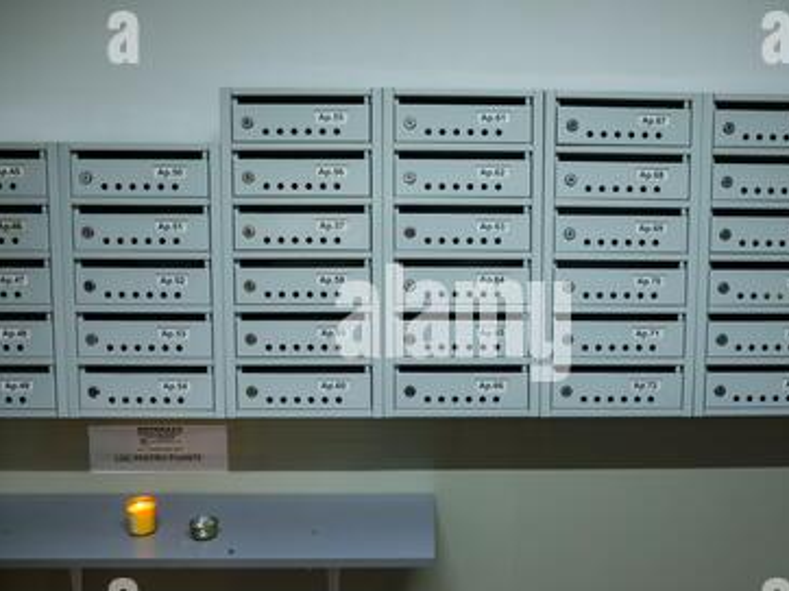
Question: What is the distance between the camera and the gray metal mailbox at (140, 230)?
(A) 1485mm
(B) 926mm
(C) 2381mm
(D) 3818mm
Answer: (A)

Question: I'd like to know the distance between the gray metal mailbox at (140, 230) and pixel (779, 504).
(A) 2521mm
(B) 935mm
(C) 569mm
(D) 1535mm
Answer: (D)

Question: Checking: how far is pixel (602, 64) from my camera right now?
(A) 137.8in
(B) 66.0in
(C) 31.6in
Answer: (B)

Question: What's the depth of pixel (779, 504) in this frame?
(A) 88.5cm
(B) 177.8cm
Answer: (B)

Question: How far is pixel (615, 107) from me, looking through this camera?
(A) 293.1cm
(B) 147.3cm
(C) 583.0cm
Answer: (B)

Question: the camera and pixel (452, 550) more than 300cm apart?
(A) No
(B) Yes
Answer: (A)

